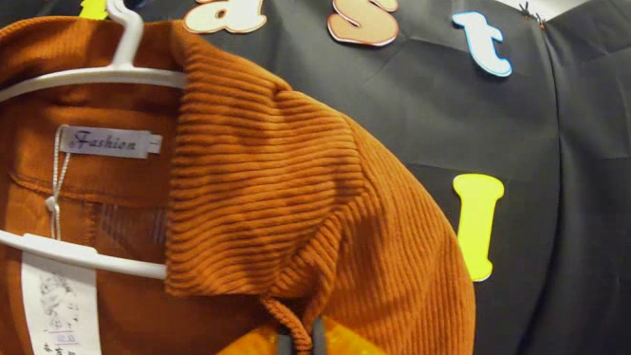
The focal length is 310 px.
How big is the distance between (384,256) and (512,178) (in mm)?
747

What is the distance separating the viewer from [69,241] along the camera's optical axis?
0.11 metres

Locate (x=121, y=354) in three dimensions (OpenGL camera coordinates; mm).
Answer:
(-100, -105, -108)

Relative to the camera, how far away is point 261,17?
0.71 meters

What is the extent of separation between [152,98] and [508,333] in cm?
95.2

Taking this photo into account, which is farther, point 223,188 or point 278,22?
point 278,22

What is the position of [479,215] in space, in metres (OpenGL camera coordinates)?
(0.399, -0.103, -0.655)

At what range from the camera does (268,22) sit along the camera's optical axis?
0.71m

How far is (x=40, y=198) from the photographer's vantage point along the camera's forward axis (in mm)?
108

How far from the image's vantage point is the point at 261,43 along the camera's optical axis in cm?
69.4

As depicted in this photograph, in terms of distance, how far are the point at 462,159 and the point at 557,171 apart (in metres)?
0.38

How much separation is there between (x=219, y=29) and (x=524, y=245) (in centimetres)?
103.8

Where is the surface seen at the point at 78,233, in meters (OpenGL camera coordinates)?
(-0.116, -0.031, -0.114)

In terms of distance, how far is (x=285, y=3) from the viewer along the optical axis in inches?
28.53

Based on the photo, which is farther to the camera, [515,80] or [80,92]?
[515,80]

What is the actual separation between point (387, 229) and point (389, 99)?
0.63 meters

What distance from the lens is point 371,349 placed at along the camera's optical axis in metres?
0.10

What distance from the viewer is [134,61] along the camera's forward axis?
123mm

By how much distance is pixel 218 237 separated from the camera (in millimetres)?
105

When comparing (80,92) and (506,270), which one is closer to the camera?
(80,92)

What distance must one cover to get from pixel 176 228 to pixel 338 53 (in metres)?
0.72
